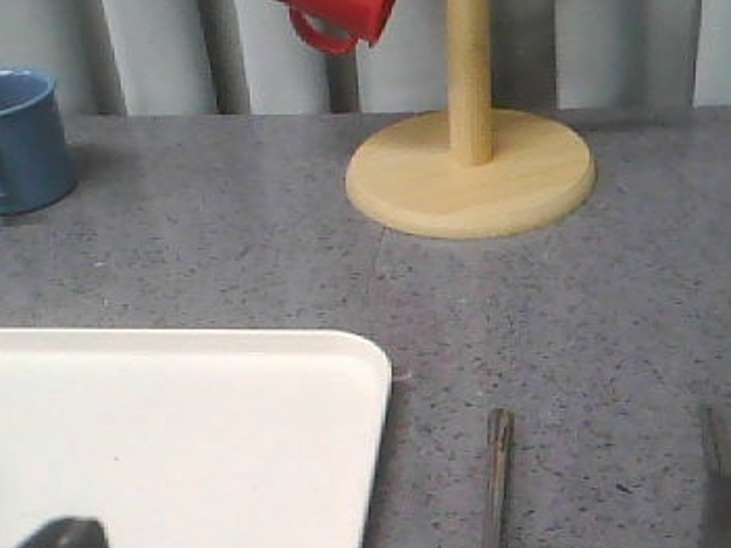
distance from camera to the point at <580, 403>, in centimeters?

43.6 cm

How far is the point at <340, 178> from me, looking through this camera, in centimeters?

62.8 cm

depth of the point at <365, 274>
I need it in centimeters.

53.6 cm

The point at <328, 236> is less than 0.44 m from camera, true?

No

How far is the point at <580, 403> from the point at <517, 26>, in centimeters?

33.6 cm

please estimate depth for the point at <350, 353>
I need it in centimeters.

46.7 cm

